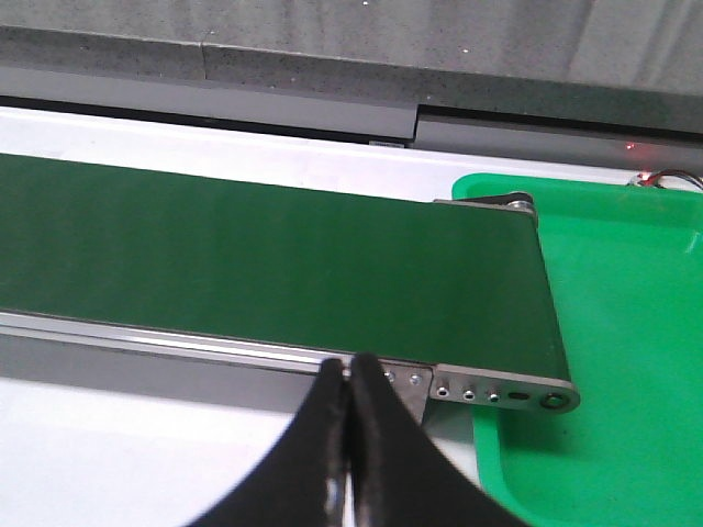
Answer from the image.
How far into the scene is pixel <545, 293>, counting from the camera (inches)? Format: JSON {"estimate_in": 13.6}
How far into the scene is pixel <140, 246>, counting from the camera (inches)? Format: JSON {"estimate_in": 14.1}
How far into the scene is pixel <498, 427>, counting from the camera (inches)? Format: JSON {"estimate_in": 12.5}
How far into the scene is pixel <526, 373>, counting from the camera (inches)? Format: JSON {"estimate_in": 11.8}
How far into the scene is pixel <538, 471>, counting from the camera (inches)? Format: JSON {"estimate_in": 13.0}
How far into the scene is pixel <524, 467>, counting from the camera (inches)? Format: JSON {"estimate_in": 13.1}
